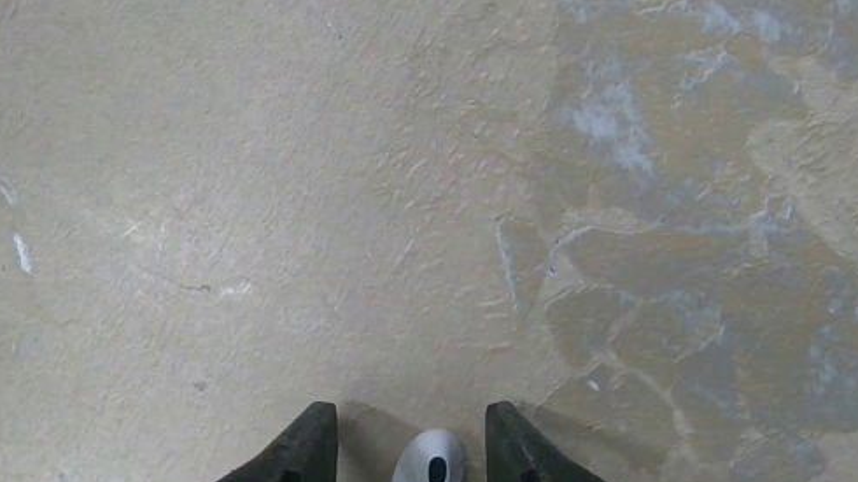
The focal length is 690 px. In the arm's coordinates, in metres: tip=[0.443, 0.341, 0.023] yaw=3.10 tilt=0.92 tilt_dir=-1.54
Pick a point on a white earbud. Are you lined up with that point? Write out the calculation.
White earbud: at (429, 467)
Spot straight below the gripper: (413, 415)
Error right in the picture ≈ 0.004 m
Error up in the picture ≈ -0.012 m
Picture right, in the arm's axes = (cos(yaw), sin(yaw)) = (cos(3.10), sin(3.10)) = (-0.999, 0.042)
Picture up, in the arm's axes = (-sin(yaw), cos(yaw)) = (-0.042, -0.999)
Move = error right × picture right + error up × picture up = 0.004 × (-0.999, 0.042) + (-0.012) × (-0.042, -0.999) = (-0.003, 0.012) m
Goal = tip + move = (0.443, 0.341) + (-0.003, 0.012) = (0.440, 0.353) m
Distance to move = √((-0.003)² + 0.012²) = 0.012 m
Lined up (within 0.02 m)? 0.012 < 0.02, so yes
